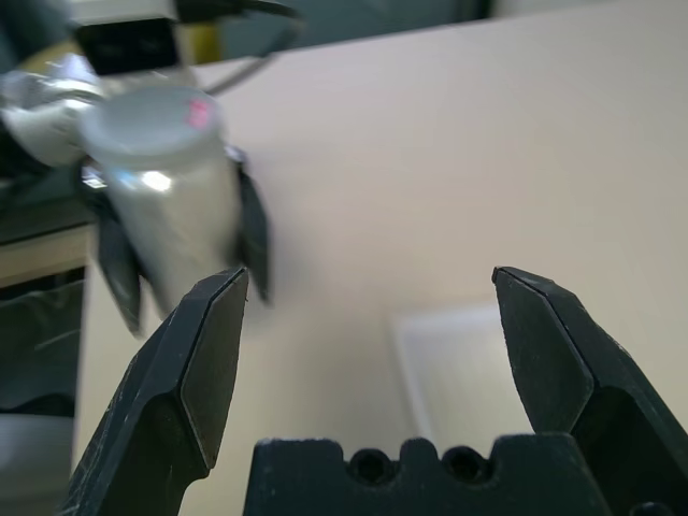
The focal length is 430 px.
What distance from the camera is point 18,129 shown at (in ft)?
0.818

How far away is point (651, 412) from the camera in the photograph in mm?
69

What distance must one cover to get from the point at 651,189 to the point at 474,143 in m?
0.183

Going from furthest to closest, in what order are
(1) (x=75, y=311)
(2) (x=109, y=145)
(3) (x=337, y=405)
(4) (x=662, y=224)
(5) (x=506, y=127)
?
(1) (x=75, y=311)
(5) (x=506, y=127)
(4) (x=662, y=224)
(3) (x=337, y=405)
(2) (x=109, y=145)

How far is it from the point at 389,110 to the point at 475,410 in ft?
1.369

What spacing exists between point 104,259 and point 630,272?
0.376 metres

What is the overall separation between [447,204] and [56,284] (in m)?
1.329

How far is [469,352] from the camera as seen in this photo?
0.961 feet

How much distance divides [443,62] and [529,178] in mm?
329

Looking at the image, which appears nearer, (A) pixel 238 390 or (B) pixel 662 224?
(A) pixel 238 390

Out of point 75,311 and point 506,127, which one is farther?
point 75,311

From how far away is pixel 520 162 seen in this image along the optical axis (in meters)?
0.462

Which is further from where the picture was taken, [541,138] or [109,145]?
[541,138]

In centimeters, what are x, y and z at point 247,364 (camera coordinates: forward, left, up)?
(29.6, 6.3, -7.6)

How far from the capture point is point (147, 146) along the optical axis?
0.160m

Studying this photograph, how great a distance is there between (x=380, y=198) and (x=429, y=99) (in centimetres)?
23.7

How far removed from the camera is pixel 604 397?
0.075 meters

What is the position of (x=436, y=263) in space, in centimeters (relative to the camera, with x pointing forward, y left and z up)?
(35.9, -8.3, -0.6)

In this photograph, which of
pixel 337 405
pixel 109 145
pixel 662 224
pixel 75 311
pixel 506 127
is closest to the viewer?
pixel 109 145

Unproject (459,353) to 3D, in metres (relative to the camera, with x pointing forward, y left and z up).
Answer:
(0.293, -0.084, -0.067)

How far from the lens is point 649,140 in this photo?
19.00 inches

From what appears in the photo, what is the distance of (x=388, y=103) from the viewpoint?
57.7cm

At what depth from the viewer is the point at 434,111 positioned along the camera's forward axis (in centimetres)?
55.7
